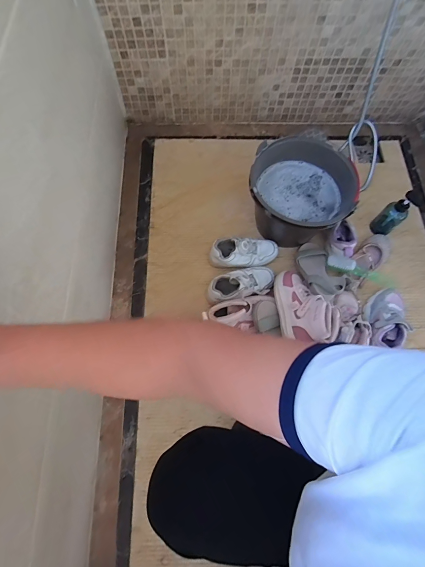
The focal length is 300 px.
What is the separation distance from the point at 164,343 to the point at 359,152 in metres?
1.155

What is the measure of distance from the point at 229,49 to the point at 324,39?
277 mm

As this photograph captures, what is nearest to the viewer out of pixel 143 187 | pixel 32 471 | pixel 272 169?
pixel 32 471

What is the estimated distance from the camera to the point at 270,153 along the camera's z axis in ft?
2.784

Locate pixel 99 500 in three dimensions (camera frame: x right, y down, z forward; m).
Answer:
(-0.265, 0.509, 0.712)

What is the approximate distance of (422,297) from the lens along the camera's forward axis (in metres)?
0.895

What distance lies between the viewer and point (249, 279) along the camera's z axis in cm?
84.4

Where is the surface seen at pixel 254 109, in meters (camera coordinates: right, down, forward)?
(0.152, -0.627, 1.097)

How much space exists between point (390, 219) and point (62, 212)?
903 millimetres

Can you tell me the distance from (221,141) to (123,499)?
108.0 cm

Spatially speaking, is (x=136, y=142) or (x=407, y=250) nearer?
(x=407, y=250)

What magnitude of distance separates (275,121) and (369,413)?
119.3cm

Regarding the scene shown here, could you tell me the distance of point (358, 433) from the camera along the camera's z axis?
187 millimetres

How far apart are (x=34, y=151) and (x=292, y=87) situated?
88.3cm

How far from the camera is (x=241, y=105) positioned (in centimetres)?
108.0

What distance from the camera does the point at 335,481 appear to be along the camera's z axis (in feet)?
0.691

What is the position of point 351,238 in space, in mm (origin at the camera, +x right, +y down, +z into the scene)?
(407, -132, 889)

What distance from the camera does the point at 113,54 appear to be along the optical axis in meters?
0.901

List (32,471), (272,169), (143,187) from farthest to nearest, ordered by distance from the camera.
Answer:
(143,187)
(272,169)
(32,471)

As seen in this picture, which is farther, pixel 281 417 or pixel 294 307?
pixel 294 307

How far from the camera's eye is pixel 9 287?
435 millimetres

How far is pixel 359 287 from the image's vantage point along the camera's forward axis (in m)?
0.884

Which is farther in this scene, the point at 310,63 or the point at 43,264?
the point at 310,63
